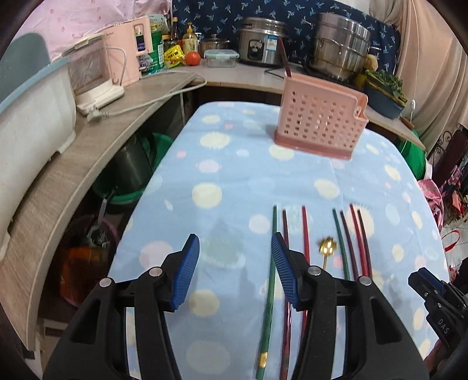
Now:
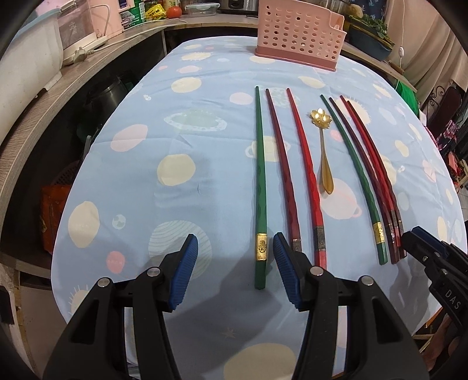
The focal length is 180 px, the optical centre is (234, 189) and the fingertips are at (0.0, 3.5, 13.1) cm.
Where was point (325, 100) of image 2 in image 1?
[336, 217]
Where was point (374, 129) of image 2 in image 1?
[375, 241]
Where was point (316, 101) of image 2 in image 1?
[328, 220]
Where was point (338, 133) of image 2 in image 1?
[340, 258]
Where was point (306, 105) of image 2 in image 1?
[317, 228]
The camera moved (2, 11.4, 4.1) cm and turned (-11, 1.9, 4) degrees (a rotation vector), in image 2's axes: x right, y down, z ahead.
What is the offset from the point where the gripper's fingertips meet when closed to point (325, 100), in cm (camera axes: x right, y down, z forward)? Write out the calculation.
Same point in image 1: (336, 217)
Lens distortion: too large to triangulate
Depth by eye ≈ 21.6 cm
Right of the camera ≈ 13.3 cm
Down from the camera ≈ -13.0 cm
From the fingertips = (right, down, depth) - fingertips = (13.3, -13.0, 21.6) - (0.0, 3.5, 13.1) = (13.3, -16.5, 8.5) cm
Between the fingers? no
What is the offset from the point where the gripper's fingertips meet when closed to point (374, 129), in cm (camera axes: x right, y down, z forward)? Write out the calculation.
Same point in image 1: (375, 241)
Lens distortion: too large to triangulate
Depth by eye ≈ 19.6 cm
Right of the camera ≈ 20.8 cm
Down from the camera ≈ -9.0 cm
From the fingertips = (right, down, depth) - fingertips = (20.8, -9.0, 19.6) - (0.0, 3.5, 13.1) = (20.8, -12.5, 6.5) cm
Between the fingers? no
